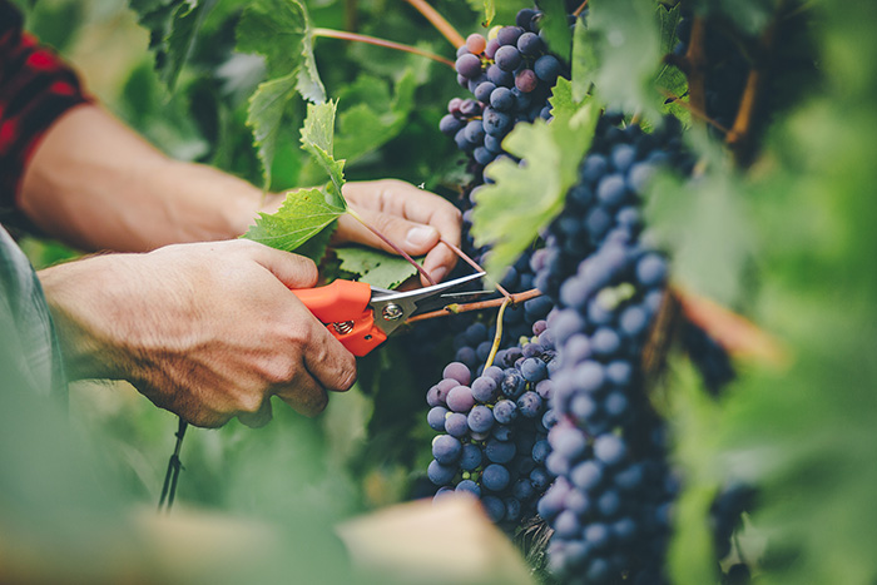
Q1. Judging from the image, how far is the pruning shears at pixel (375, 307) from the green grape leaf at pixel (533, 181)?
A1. Around 17.5 cm

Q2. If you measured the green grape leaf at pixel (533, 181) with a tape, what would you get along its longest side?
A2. Around 8.1 cm

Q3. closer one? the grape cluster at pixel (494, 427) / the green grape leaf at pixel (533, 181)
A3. The green grape leaf

